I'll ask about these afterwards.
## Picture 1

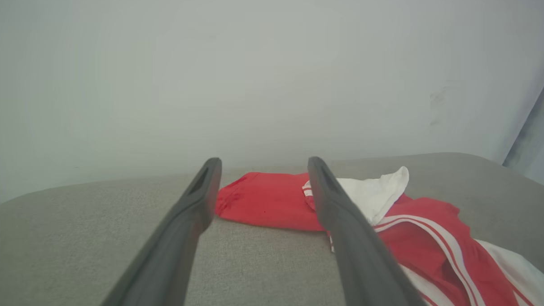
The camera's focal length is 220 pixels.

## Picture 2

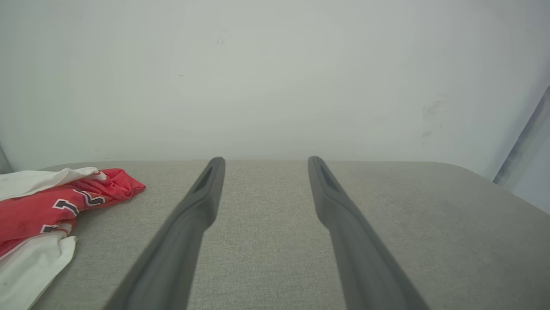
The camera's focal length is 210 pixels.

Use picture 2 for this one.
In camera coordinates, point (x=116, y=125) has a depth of 23.2 inches.
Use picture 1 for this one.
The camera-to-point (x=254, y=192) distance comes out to 12.7 inches.
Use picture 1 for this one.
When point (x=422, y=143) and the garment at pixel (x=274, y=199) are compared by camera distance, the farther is point (x=422, y=143).
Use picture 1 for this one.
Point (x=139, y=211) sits 12.9 inches from the camera.
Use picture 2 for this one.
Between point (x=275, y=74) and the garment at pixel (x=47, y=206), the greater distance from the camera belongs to point (x=275, y=74).
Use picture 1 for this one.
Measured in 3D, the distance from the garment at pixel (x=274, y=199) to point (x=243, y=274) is 4.1 inches.
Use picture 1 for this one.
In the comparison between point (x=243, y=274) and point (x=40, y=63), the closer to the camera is point (x=243, y=274).
